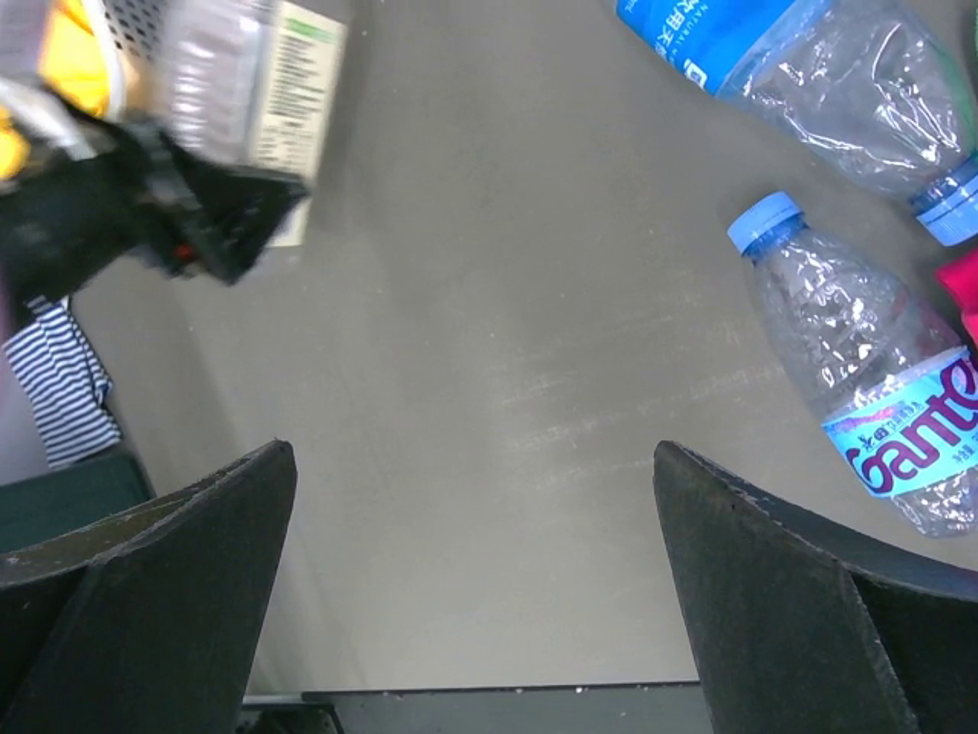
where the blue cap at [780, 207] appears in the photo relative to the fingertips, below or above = Above.
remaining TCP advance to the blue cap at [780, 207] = 15.3cm.
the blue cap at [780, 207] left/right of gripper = Right.
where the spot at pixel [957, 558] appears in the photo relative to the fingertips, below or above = Below.
